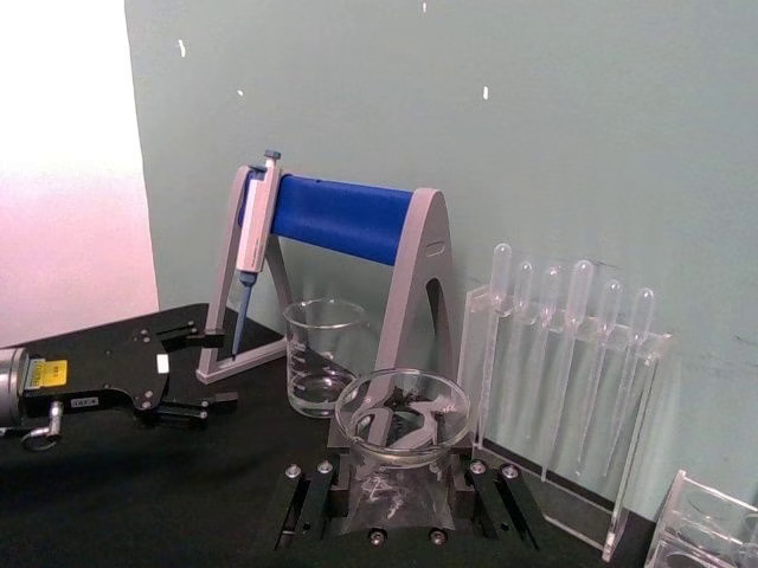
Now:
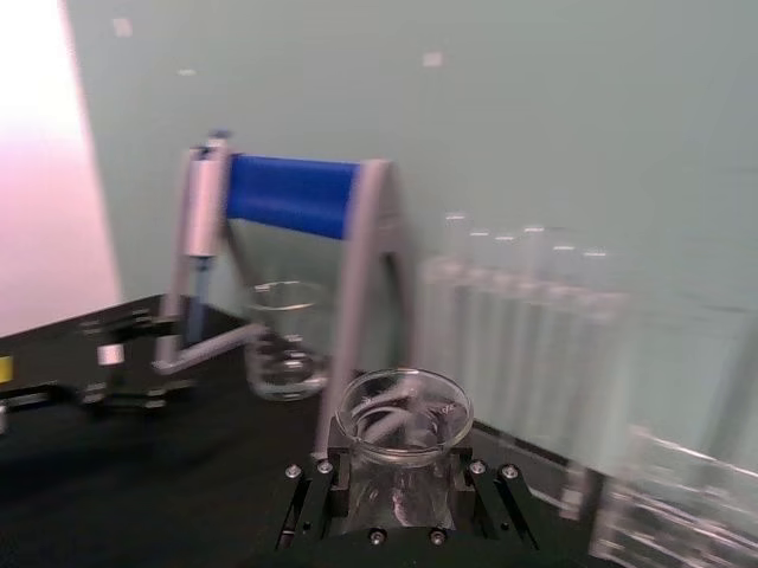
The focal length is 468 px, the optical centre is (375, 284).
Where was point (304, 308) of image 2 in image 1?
[342, 327]
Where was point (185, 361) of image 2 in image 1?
[222, 372]
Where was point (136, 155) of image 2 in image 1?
[187, 169]
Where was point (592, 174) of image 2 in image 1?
[644, 213]
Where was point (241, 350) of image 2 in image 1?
[278, 365]
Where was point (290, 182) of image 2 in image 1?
[340, 206]
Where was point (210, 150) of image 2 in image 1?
[263, 170]
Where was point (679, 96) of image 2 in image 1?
[738, 141]
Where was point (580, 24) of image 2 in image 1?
[638, 66]
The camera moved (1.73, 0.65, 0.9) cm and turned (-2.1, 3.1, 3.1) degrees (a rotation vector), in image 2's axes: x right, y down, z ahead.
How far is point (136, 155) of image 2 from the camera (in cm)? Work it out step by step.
Match in image 1: (187, 169)
Lens distortion: small
Corrected for the turn = (187, 169) rotated by (2.1, -3.1, -3.1) degrees = (148, 159)
Disparity in x = 148 - 136 = 12 px
Pixels from centre = 148 - 375 = -227 px
Depth = (focal length * move right - pixels from centre * move ahead) / disparity = (468 * 1.73 - (-227) * 0.9) / 12 = (809.64 - (-204.3)) / 12 = 1013.94 / 12 = 84.5 cm
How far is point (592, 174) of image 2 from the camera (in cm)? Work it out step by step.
Match in image 1: (644, 213)
Lens distortion: small
Corrected for the turn = (644, 213) rotated by (2.1, -3.1, -3.1) degrees = (608, 184)
Disparity in x = 608 - 592 = 16 px
Pixels from centre = 608 - 375 = 233 px
Depth = (focal length * move right - pixels from centre * move ahead) / disparity = (468 * 1.73 - 233 * 0.9) / 16 = (809.64 - 209.7) / 16 = 599.94 / 16 = 37.5 cm
